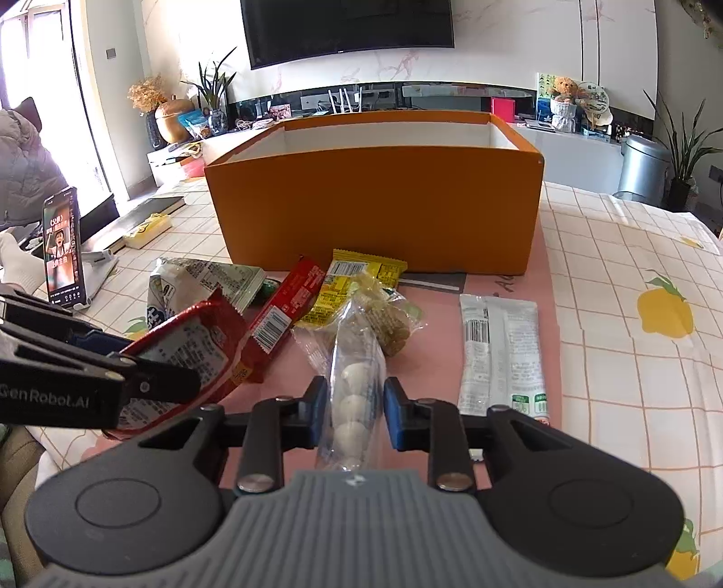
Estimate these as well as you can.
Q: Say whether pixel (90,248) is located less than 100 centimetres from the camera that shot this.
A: yes
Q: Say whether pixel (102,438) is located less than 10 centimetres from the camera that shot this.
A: no
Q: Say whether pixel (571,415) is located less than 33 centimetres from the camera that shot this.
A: yes
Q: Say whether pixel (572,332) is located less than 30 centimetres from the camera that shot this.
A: yes
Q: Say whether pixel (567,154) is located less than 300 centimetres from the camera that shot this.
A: yes
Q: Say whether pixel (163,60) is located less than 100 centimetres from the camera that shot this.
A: no
